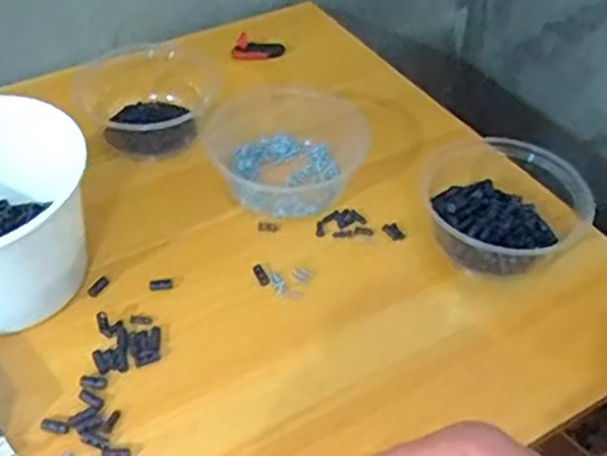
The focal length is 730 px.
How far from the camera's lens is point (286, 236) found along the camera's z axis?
24.22 inches

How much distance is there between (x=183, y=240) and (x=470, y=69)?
2.155 feet

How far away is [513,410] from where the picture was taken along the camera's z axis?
54.5 cm

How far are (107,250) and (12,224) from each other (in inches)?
3.31

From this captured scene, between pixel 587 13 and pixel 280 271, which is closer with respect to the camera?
pixel 280 271

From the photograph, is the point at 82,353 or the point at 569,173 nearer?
the point at 82,353

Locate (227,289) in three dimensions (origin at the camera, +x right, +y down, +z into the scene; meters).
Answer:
(-0.060, 0.049, 0.577)

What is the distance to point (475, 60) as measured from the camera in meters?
1.099

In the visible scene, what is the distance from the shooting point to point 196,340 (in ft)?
1.778

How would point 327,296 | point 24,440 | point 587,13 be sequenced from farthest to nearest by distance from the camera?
point 587,13 → point 327,296 → point 24,440

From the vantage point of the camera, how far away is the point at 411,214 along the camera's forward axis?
0.621 m

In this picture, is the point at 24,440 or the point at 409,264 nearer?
the point at 24,440

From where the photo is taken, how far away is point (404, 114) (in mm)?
723

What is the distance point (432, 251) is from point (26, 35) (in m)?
0.493

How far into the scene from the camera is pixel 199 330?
1.797 ft

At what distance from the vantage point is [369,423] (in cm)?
51.8

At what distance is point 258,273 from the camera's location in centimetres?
58.9

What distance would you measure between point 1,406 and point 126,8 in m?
0.474

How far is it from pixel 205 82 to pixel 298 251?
21.9 centimetres

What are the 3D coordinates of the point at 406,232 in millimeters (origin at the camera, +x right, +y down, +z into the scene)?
(87, 4, 621)

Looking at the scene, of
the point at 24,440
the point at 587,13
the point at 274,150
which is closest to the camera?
the point at 24,440

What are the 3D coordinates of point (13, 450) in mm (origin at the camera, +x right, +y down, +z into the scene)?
(-190, 145, 472)

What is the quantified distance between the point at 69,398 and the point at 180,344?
0.085 m
